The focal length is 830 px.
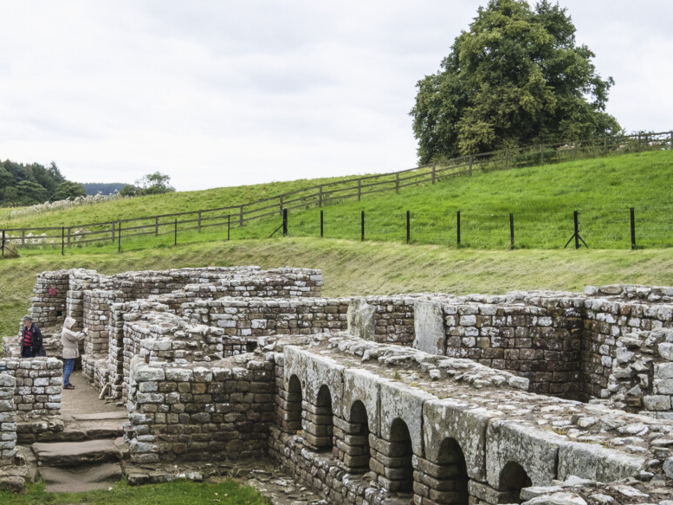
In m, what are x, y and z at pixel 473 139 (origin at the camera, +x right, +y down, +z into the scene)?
(7.11, -5.96, 45.72)

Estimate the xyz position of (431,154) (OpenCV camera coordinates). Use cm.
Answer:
(544, -568, 5009)

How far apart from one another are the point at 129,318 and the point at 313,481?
746 centimetres

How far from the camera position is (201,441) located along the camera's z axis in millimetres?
12420

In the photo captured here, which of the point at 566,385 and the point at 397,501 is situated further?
the point at 566,385

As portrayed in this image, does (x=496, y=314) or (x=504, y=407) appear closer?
(x=504, y=407)

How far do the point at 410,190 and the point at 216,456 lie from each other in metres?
31.2

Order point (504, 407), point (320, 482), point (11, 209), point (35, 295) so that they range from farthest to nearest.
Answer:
point (11, 209) > point (35, 295) > point (320, 482) > point (504, 407)

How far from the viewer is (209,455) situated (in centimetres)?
1247

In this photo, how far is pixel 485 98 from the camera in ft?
151

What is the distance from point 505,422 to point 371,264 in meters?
22.4

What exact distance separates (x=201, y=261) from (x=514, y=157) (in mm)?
18330

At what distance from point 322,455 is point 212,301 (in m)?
6.73

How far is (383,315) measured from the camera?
55.3 ft

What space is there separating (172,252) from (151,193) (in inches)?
1154

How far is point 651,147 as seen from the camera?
43984 mm

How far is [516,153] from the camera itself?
44.0 meters

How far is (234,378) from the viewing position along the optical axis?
1260 cm

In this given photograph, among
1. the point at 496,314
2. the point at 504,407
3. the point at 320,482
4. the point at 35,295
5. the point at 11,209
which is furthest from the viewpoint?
the point at 11,209

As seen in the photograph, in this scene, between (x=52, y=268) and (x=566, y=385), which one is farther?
(x=52, y=268)

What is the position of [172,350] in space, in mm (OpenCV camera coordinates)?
(-2750, 1648, 13762)

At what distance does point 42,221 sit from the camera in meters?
49.9

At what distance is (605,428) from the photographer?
698cm
